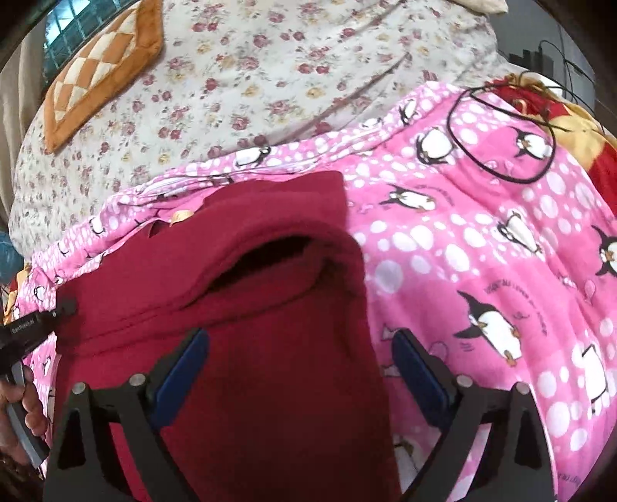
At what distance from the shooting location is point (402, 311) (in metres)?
0.12

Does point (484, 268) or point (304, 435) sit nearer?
point (304, 435)

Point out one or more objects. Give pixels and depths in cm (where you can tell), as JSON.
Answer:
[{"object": "orange checkered cushion", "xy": [100, 70]}, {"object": "floral bedsheet", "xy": [270, 77], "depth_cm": 28.2}, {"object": "garment", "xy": [270, 386], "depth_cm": 11.0}]

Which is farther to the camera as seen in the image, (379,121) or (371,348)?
(379,121)

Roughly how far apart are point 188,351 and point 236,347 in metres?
0.04

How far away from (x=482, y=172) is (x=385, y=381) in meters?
0.22

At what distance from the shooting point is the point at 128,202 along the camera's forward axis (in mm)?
310

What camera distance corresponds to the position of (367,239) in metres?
0.17

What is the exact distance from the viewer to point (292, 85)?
28.2cm

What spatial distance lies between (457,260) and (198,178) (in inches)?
12.65

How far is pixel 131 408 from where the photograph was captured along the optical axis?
0.05 meters

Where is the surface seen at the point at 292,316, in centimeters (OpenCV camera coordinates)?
(-0.3, 3.0, 13.5)

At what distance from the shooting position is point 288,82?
11.10 inches

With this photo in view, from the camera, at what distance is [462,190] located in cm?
19.2

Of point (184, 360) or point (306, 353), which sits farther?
point (306, 353)

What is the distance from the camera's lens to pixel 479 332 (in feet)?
0.30

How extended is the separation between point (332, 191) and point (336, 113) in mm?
173

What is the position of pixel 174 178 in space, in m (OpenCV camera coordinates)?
(-0.178, -0.123, 0.291)
